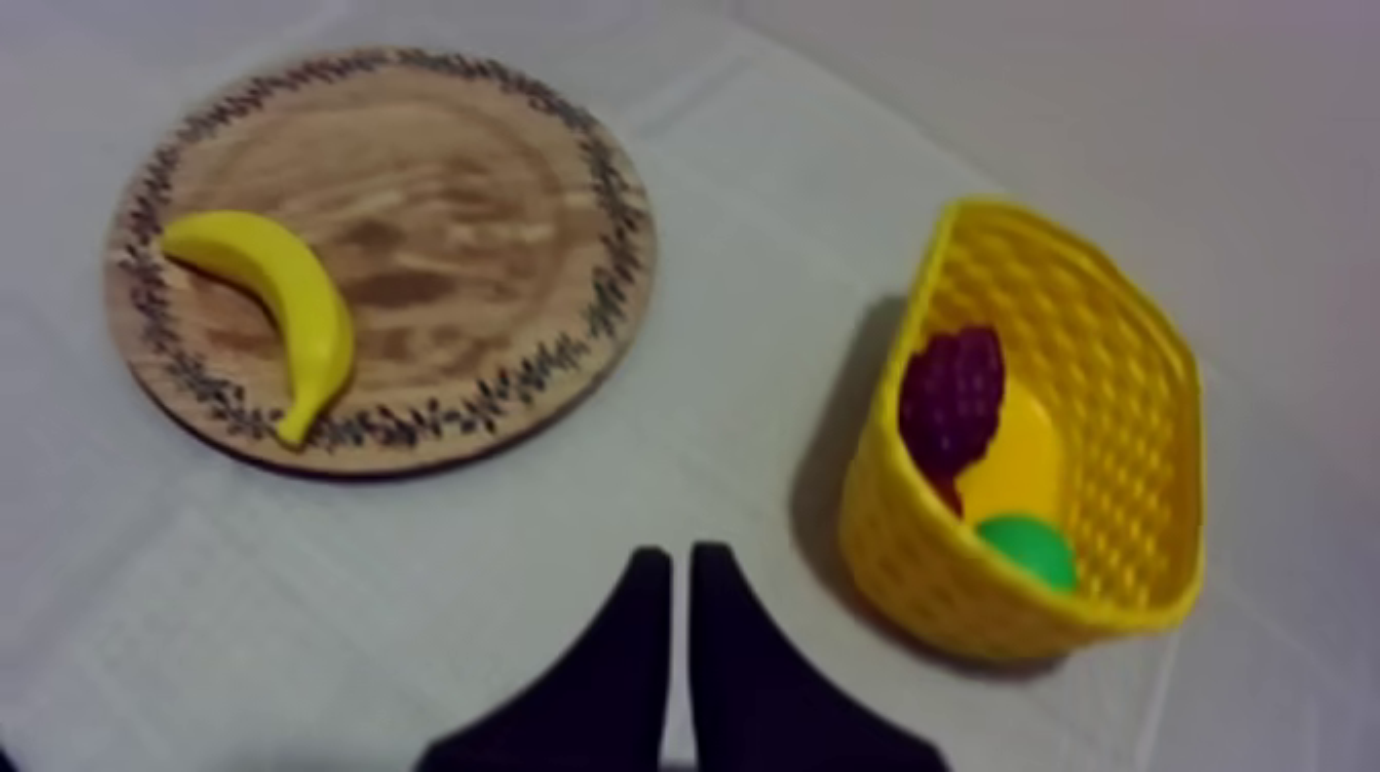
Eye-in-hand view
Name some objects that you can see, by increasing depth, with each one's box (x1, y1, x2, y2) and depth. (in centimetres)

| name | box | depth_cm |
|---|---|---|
| yellow toy banana | [160, 211, 355, 448] | 32.1 |
| green plastic toy | [975, 513, 1078, 593] | 34.3 |
| purple toy grapes | [899, 326, 1004, 480] | 38.3 |
| round wooden plate | [105, 47, 655, 476] | 40.2 |
| yellow plastic basket | [840, 199, 1203, 661] | 42.2 |

